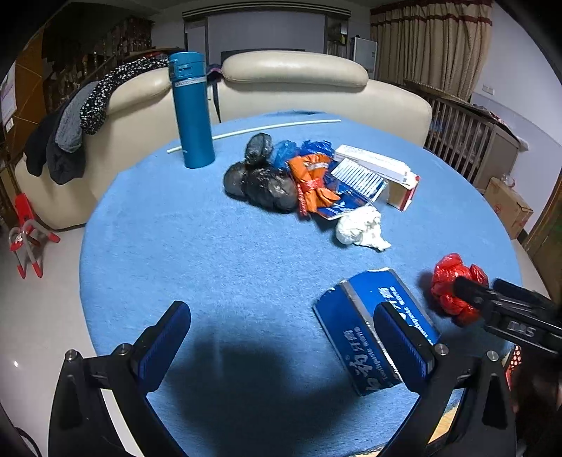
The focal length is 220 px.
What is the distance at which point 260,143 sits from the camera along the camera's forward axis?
0.258m

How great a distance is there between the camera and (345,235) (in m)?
0.213

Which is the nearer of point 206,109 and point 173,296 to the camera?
point 173,296

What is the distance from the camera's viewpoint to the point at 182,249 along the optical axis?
228mm

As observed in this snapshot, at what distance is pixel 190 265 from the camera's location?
212 millimetres

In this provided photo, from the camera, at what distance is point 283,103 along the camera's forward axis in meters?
0.653

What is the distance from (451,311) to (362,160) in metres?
0.217

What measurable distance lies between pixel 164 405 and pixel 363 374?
0.152 metres

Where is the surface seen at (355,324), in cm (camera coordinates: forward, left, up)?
(13.8, -5.3, -5.9)

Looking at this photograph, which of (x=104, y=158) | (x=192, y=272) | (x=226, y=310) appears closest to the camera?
(x=226, y=310)

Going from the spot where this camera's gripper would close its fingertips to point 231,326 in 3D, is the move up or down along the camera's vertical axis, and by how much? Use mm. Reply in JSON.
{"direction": "down", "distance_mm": 37}

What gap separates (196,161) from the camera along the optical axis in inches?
14.35

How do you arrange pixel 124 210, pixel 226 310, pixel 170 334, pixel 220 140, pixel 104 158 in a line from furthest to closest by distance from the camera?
1. pixel 104 158
2. pixel 220 140
3. pixel 124 210
4. pixel 226 310
5. pixel 170 334

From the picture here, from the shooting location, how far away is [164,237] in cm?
24.1

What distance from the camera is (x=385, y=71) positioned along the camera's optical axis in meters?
2.766

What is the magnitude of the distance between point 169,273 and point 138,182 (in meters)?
0.261

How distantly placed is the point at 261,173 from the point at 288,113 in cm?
56.0

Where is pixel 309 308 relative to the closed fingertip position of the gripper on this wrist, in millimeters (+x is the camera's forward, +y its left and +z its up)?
(52, -26, -25)

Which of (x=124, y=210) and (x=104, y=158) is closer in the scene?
(x=124, y=210)

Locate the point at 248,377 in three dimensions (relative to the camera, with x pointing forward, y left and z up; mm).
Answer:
(138, 24, -103)

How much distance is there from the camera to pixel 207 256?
8.74 inches

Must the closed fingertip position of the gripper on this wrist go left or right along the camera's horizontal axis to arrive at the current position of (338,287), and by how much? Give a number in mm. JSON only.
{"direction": "right", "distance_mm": 44}

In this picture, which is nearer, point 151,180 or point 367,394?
point 367,394

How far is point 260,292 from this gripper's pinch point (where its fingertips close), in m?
0.066

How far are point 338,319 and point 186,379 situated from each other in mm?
128

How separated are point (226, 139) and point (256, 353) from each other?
49.5 cm

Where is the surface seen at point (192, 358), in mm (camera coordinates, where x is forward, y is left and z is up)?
(146, 71, -94)
